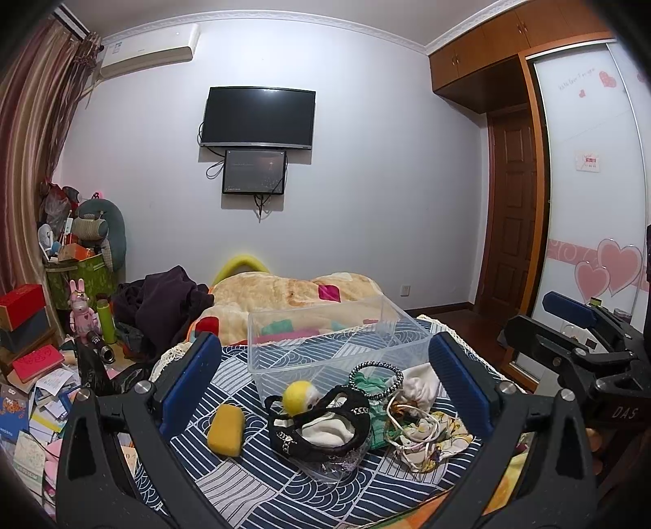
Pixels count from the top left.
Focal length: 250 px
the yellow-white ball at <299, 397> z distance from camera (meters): 0.252
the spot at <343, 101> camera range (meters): 1.555
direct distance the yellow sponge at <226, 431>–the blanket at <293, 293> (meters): 0.690
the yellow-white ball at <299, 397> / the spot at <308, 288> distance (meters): 0.688
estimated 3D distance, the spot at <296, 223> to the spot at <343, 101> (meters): 0.972
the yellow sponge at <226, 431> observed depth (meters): 0.216
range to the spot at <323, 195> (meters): 1.680
